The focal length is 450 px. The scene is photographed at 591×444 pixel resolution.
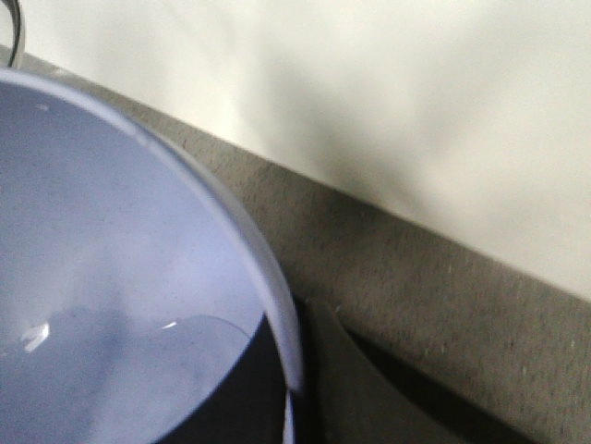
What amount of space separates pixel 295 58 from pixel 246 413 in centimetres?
29.2

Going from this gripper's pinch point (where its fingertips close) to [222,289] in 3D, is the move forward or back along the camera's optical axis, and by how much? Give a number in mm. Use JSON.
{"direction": "forward", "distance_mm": 22}

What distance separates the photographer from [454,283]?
0.343 m

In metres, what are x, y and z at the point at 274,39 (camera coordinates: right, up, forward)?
(-0.017, 0.123, 0.323)

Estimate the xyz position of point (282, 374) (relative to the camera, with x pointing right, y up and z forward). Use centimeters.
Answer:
(-0.3, -2.9, 8.1)

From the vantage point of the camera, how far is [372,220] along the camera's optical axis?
0.387 metres

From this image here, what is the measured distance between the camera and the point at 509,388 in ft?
0.965

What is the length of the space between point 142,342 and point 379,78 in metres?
0.218

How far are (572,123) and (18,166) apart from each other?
0.252 m

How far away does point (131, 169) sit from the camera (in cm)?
13.1

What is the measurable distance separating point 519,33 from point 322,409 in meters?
0.219

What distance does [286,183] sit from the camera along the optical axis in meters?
0.425

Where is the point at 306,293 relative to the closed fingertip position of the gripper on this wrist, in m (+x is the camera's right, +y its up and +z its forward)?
(0.005, -0.032, 0.237)

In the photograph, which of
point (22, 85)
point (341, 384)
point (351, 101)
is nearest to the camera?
point (341, 384)

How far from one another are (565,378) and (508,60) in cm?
20.5

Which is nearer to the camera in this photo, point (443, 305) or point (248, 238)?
point (248, 238)

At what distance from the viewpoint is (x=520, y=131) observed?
0.261 meters

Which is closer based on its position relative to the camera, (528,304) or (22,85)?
(22,85)

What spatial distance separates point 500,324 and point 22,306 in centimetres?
29.3

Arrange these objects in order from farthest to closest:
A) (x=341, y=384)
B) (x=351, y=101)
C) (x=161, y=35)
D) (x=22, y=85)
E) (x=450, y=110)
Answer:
(x=161, y=35), (x=351, y=101), (x=450, y=110), (x=22, y=85), (x=341, y=384)

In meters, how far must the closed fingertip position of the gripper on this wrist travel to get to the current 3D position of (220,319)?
0.036

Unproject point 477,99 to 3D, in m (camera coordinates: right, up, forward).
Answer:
(0.103, 0.065, 0.263)

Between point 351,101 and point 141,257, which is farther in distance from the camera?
point 351,101

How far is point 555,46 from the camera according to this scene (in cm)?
21.8

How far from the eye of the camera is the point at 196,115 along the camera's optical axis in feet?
1.542

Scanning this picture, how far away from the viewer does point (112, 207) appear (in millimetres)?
142

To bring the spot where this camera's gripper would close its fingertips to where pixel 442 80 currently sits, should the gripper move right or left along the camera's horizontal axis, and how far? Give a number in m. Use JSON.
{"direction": "right", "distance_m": 0.084}
